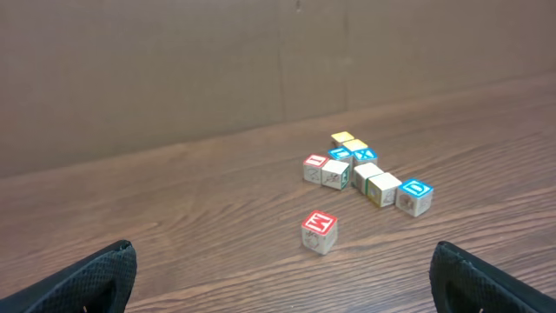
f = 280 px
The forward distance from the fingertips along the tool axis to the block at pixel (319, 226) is 16.9 centimetres.
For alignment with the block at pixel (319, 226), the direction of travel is right.
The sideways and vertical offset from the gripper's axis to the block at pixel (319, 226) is 4.4 centimetres right and 12.8 centimetres down.
